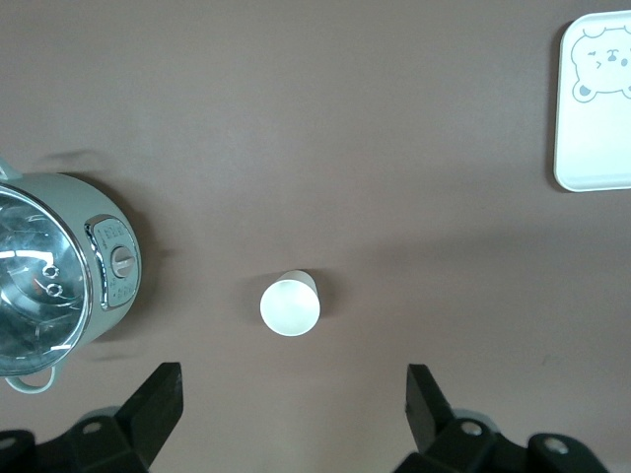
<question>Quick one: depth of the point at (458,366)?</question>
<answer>Its depth is about 58.5cm.</answer>
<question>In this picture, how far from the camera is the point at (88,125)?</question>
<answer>Estimated at 53.8cm.</answer>
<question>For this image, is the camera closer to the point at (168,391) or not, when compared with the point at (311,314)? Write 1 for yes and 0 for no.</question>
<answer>1</answer>
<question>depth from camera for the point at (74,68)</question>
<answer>The depth is 52.3cm.</answer>
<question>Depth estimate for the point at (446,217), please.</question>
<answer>Approximately 54.2cm.</answer>
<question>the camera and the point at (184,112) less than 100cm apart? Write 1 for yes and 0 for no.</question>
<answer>1</answer>
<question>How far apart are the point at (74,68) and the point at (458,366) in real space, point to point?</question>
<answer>That's roughly 70.4cm.</answer>
